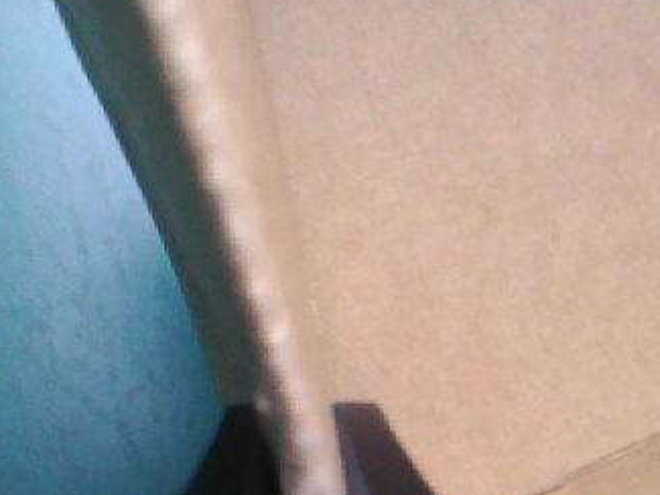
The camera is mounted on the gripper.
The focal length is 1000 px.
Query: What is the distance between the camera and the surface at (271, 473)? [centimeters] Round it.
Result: 10cm
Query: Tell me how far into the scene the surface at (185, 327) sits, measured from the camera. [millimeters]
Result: 313mm
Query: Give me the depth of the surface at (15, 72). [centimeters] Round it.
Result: 32cm
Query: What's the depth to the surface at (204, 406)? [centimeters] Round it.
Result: 31cm
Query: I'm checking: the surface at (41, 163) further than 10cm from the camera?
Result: yes
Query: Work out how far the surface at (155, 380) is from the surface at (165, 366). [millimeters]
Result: 5mm
